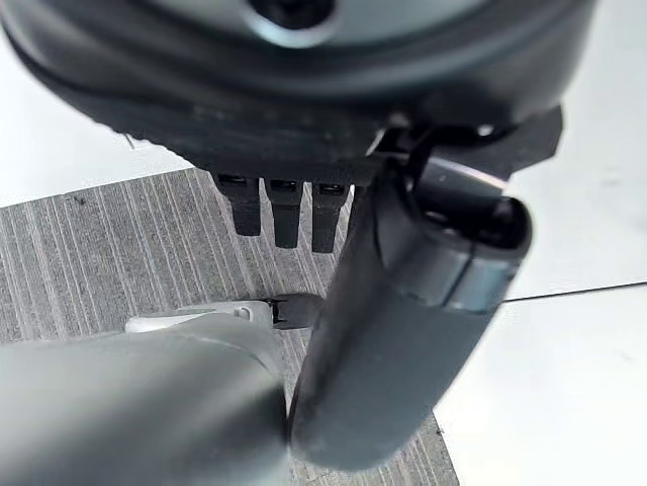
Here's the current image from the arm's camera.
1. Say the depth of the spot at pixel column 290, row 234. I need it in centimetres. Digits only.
16.4
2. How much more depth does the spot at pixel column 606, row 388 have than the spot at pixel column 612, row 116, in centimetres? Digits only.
7.7
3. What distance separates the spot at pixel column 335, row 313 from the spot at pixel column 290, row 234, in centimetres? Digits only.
10.1
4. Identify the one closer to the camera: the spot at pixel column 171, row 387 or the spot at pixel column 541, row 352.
spot at pixel column 171, row 387
